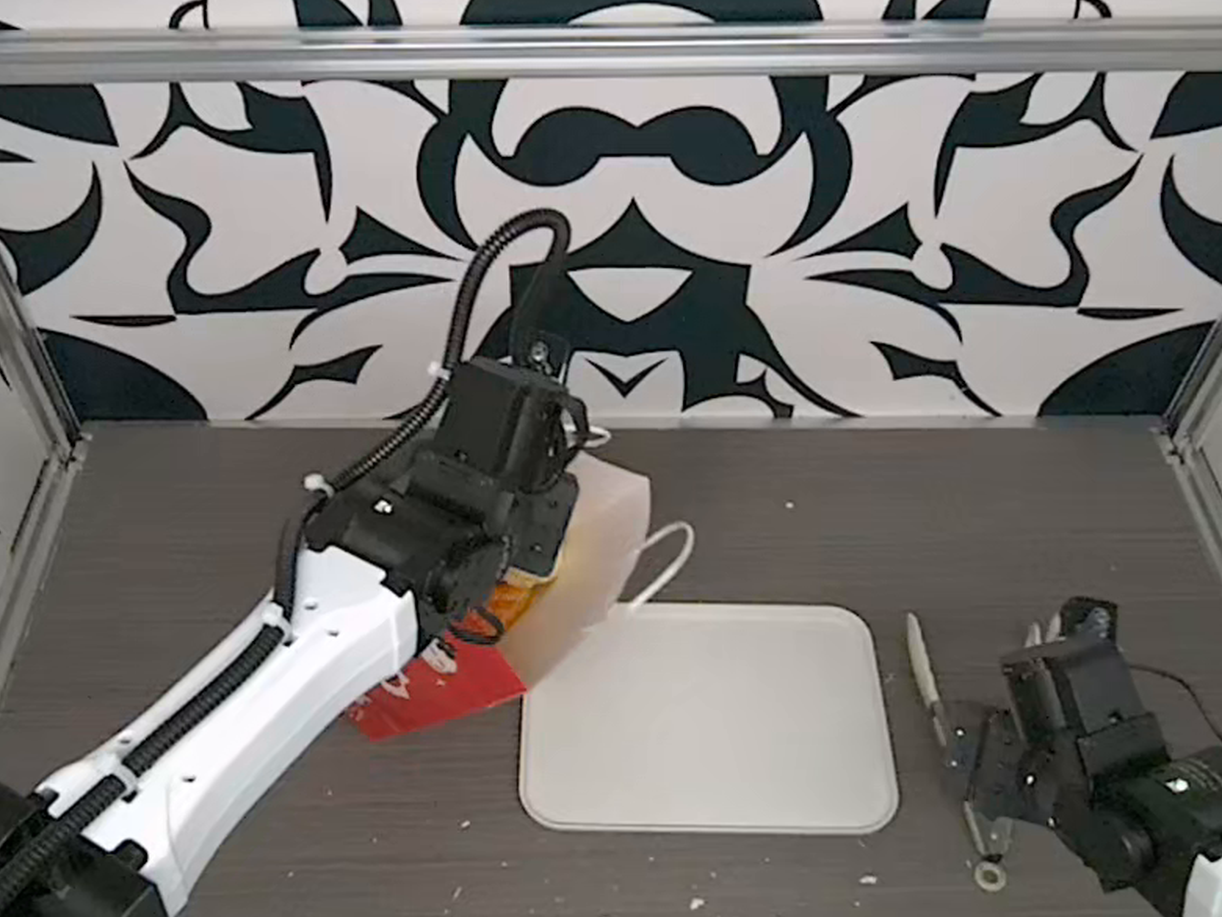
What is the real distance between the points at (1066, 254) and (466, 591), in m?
0.800
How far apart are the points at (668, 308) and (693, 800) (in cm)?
49.2
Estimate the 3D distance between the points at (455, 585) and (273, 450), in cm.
72.0
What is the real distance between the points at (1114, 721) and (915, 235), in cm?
61.5
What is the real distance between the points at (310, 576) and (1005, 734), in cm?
46.0
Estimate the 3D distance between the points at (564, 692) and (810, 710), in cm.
21.1
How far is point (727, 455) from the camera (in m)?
1.229
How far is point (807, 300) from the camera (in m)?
1.170
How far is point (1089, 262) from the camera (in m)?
1.136
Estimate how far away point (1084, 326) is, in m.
1.186
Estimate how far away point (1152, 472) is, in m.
1.224
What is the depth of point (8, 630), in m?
1.132
